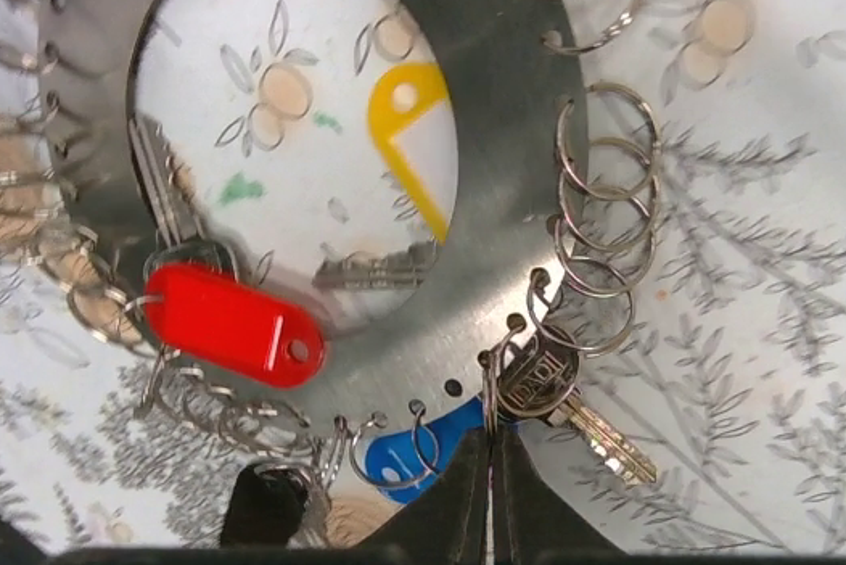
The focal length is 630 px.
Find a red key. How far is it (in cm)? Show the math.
Position in the image: (224, 322)
Edges: (146, 290), (324, 361)
Span in pixels = sqrt((324 - 146)^2 + (361 - 290)^2) = 192 px
Real span: about 5.1 cm
Depth = focal length * real span / span in pixels = 630 * 5.1 / 192 = 16.7 cm
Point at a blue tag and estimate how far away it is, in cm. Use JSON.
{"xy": [391, 461], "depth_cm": 17.1}
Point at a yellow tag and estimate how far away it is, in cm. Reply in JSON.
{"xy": [409, 89], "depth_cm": 13.5}
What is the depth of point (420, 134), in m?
0.138
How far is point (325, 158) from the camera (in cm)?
14.7
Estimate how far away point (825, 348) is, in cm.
13.5
